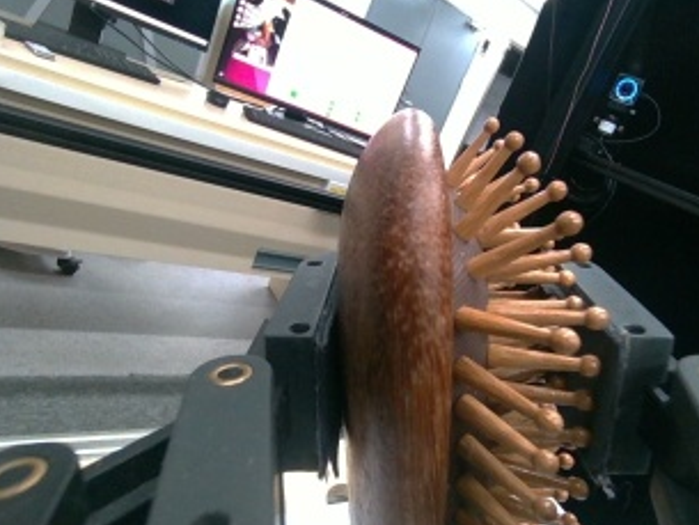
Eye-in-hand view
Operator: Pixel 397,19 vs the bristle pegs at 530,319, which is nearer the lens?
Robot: the bristle pegs at 530,319
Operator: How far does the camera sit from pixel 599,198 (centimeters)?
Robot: ~134.6 cm
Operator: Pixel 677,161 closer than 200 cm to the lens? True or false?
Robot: true
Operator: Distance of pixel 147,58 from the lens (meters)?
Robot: ~1.640 m
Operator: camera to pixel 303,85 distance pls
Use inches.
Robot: ~64.4 in
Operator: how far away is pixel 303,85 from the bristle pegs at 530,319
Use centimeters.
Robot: ~166.3 cm
